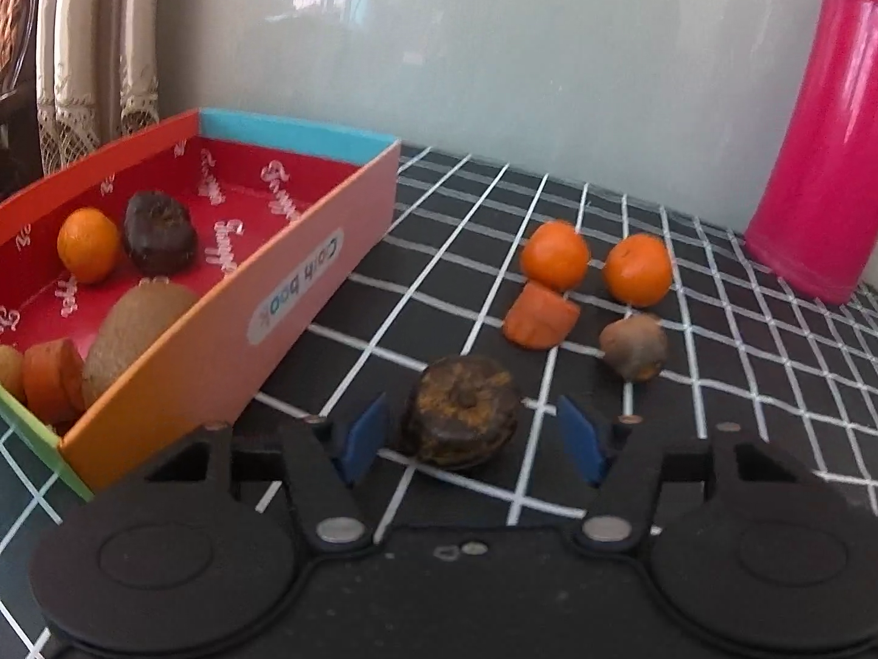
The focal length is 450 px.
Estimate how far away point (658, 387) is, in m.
0.205
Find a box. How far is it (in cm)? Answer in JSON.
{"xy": [289, 204], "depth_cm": 28.8}
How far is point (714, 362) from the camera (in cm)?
22.8
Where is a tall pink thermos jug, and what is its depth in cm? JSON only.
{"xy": [846, 157], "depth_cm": 27.5}
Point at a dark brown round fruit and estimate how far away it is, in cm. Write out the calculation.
Pixel: (464, 401)
Edge pixels: (409, 397), (515, 426)
Apparent span = √((515 - 409)² + (426 - 397)²) = 110 px
Physical span ≈ 3.7 cm
Depth = focal length · physical span / apparent span = 450 · 3.7 / 110 = 15.1 cm
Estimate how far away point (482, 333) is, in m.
0.219
